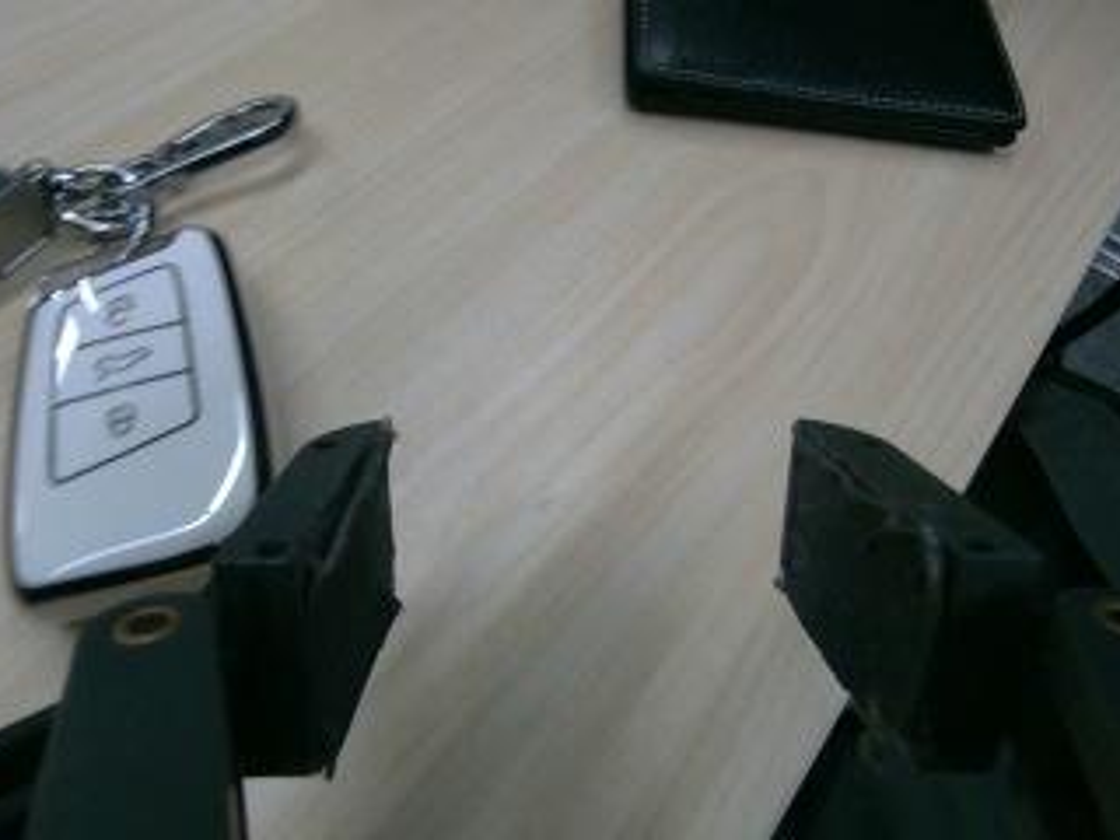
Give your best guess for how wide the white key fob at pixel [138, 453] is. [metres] 0.038 metres
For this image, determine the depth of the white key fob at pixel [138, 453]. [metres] 0.117 metres
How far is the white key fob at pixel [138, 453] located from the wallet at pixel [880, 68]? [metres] 0.190 metres
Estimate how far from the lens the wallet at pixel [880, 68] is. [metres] 0.190 metres
